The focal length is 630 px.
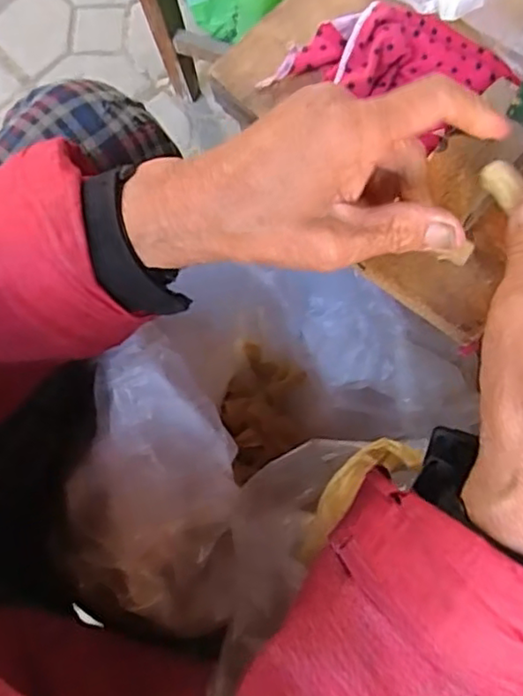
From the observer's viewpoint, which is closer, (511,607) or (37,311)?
(511,607)

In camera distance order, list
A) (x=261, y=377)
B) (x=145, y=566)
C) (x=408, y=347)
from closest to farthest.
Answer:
(x=145, y=566) < (x=408, y=347) < (x=261, y=377)

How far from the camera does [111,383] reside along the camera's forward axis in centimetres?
36.4

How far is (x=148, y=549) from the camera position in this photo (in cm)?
37.1

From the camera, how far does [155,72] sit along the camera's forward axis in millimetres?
869

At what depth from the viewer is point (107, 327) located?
29.8 centimetres

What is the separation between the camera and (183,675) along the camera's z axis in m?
0.360

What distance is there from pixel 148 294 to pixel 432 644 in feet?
0.595

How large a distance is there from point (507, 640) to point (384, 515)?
0.066m

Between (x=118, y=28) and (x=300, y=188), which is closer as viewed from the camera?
(x=300, y=188)

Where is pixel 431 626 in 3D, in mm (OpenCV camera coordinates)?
(64, 103, 238)

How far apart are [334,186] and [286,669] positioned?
0.202 m

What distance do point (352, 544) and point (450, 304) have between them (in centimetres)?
12.6

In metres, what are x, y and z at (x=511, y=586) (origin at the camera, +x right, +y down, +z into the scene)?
(0.090, 0.085, 0.226)

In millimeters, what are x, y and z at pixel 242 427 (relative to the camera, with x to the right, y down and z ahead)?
(-16, 71, 583)

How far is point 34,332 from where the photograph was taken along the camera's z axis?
288mm

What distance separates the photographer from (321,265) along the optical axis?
0.837ft

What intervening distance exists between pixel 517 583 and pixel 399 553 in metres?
0.047

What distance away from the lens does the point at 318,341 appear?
1.622ft

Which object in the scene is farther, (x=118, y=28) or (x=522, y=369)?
(x=118, y=28)

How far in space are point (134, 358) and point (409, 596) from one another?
7.81 inches

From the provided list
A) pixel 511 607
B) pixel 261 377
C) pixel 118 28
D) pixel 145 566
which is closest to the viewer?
pixel 511 607

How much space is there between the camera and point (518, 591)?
0.225 meters
